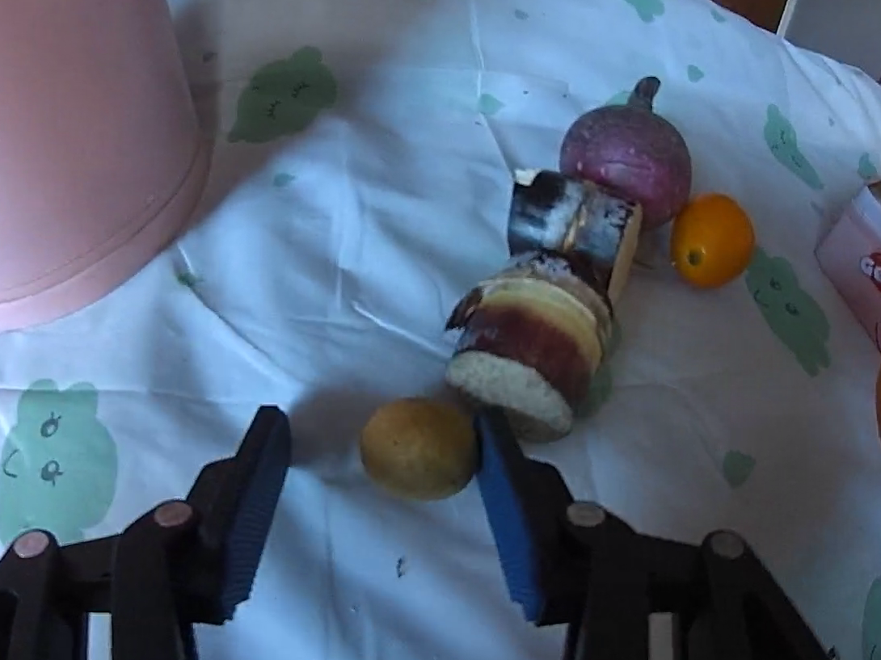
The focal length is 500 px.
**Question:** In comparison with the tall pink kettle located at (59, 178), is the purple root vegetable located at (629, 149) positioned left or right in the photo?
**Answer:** right

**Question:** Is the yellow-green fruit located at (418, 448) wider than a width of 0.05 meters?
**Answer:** No.

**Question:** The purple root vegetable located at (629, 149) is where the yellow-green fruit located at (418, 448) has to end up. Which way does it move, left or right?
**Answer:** right

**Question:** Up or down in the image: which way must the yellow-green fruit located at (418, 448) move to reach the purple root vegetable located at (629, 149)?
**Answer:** up

